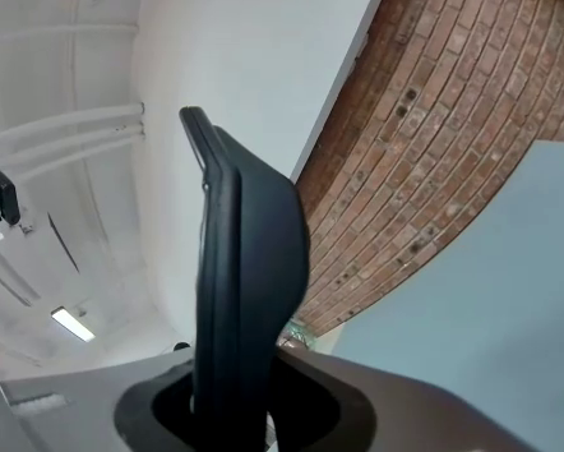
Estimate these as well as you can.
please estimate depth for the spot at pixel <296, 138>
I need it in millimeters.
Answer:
approximately 722 millimeters
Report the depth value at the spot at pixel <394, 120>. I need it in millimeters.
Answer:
approximately 643 millimeters
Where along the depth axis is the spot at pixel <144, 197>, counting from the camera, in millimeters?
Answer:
approximately 1680 millimeters
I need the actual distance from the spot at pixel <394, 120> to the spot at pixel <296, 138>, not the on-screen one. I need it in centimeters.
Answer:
approximately 36.5 centimeters
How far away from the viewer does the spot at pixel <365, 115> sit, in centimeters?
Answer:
approximately 68.7 centimeters
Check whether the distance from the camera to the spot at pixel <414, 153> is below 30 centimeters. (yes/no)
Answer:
no
